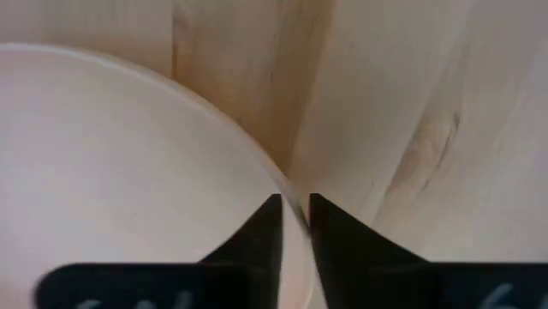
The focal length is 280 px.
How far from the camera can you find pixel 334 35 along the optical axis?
9.1cm

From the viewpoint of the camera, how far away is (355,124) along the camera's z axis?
107mm

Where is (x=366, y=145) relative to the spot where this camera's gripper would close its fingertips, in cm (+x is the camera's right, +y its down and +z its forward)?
(2.7, -2.3, 0.2)

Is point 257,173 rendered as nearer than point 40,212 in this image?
Yes

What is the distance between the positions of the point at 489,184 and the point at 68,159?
0.183 meters

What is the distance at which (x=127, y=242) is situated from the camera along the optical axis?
148 mm

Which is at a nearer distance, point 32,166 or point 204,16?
point 204,16

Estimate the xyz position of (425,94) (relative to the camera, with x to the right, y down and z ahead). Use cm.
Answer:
(5.5, -2.2, 9.8)

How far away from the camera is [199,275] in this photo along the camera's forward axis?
0.034 m

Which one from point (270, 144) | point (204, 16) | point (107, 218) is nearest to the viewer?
point (204, 16)

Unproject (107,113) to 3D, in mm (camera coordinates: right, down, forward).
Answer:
(-66, -17, 111)

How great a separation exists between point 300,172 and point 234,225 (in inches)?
1.61

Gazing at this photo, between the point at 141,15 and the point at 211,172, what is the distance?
0.208ft

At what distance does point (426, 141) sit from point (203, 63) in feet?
0.293

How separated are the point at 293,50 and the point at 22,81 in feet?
0.343

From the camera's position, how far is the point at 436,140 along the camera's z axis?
10.6 cm

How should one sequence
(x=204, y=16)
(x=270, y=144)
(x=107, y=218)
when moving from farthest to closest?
(x=107, y=218) > (x=270, y=144) > (x=204, y=16)

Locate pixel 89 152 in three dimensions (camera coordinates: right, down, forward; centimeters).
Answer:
(-8.1, -0.2, 12.2)

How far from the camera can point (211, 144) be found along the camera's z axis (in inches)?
4.46

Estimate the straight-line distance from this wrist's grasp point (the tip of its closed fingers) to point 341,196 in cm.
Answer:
2.5

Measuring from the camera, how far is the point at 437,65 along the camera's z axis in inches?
3.66

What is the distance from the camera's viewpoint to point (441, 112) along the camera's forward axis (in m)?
0.101

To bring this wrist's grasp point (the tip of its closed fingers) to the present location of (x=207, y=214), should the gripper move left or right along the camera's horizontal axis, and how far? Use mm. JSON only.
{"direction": "left", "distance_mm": 41}

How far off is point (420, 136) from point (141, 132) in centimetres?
11.1

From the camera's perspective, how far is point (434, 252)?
13.5 centimetres

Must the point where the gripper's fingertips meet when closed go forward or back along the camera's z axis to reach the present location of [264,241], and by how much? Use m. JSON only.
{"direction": "back", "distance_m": 0.042}

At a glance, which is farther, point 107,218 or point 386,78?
point 107,218
